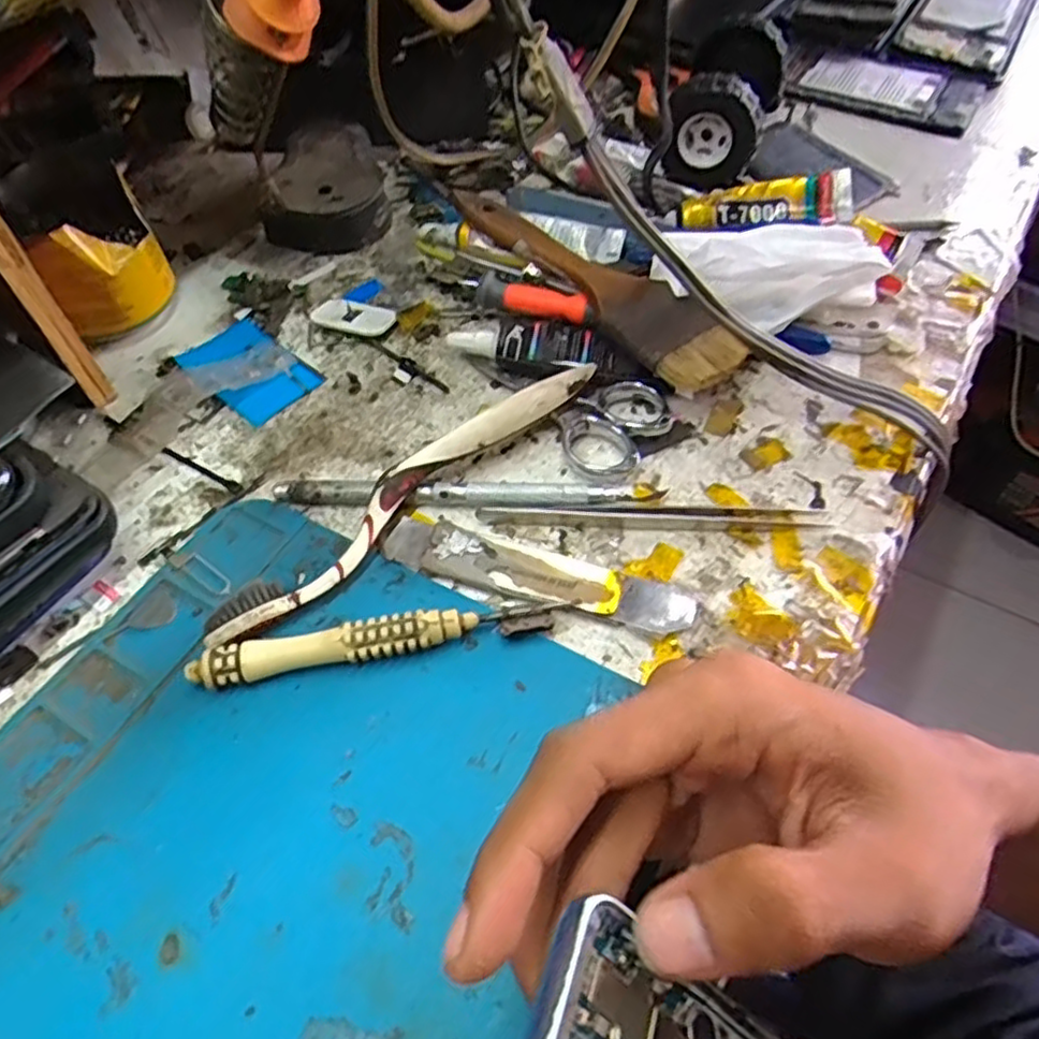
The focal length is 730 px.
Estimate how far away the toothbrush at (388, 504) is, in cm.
27.4
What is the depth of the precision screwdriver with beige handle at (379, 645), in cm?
24.2
